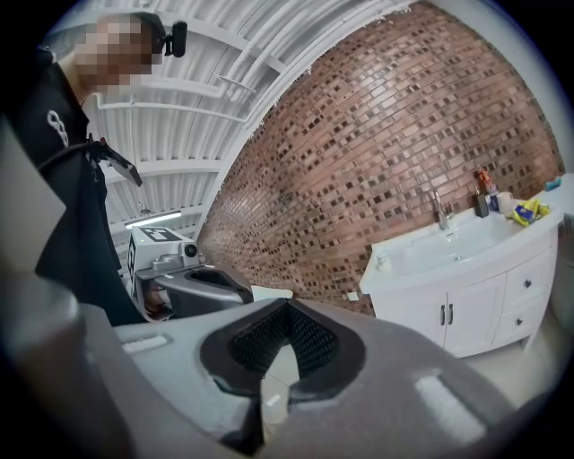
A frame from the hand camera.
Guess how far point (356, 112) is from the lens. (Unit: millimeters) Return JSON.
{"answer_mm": 737}
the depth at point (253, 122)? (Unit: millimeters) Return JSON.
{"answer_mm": 1359}
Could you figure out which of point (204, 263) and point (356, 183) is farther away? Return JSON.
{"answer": "point (356, 183)"}
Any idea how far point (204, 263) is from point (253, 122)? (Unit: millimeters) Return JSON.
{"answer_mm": 1805}
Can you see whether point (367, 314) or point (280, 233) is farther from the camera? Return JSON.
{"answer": "point (280, 233)"}
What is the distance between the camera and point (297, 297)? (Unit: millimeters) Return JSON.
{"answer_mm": 1580}
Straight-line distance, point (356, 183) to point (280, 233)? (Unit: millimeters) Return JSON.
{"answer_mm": 921}
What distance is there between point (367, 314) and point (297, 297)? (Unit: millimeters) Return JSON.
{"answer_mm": 822}
